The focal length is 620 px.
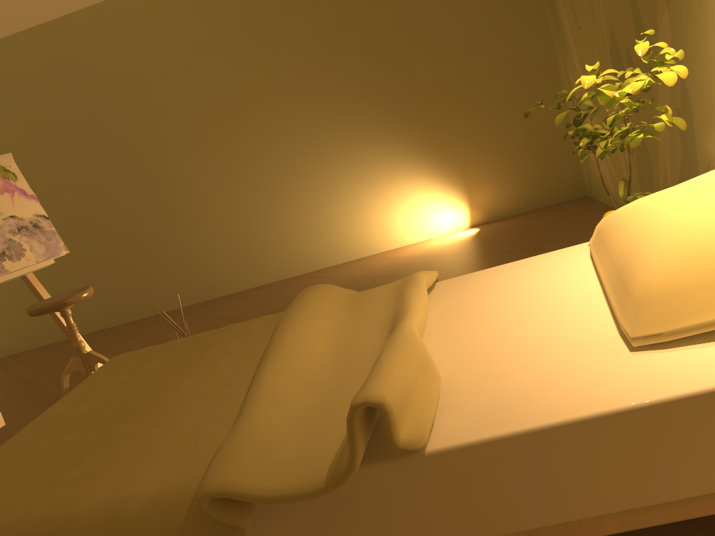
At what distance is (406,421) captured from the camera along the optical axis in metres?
1.02

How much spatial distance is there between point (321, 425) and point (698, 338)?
2.26 feet

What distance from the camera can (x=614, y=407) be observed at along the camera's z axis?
0.96 m

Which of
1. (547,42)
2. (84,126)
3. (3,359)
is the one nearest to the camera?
(547,42)

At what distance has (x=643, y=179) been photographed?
3.31 m

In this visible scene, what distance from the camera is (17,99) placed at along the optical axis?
484 centimetres

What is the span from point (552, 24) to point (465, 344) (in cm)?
358

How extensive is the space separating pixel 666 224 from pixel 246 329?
4.07 ft

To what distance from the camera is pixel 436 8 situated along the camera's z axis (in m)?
4.43

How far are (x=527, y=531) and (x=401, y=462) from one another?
238 mm

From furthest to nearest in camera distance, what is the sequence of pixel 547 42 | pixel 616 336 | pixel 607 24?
1. pixel 547 42
2. pixel 607 24
3. pixel 616 336

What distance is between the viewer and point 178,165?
4.85 meters

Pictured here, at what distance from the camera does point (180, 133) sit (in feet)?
15.7

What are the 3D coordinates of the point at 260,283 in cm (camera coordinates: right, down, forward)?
(-79, 12, 501)

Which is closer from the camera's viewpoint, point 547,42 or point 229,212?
point 547,42

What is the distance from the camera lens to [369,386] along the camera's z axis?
0.98 metres

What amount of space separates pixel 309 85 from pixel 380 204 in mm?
1037

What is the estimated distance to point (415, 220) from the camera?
4785 mm

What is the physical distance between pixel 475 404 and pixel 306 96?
3902mm

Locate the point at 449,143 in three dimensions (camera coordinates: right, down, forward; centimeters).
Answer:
(69, -93, 463)

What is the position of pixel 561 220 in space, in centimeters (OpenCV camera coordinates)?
(134, -31, 407)

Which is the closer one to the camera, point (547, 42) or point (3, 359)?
point (547, 42)
